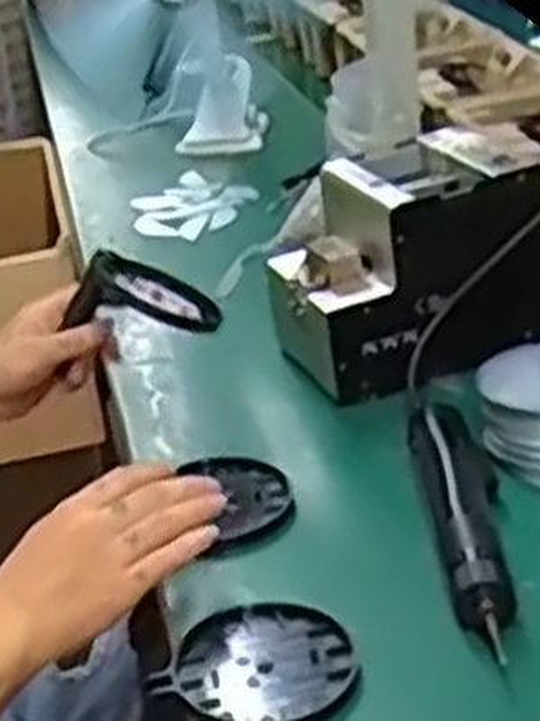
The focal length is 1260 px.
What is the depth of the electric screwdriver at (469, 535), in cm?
76.7
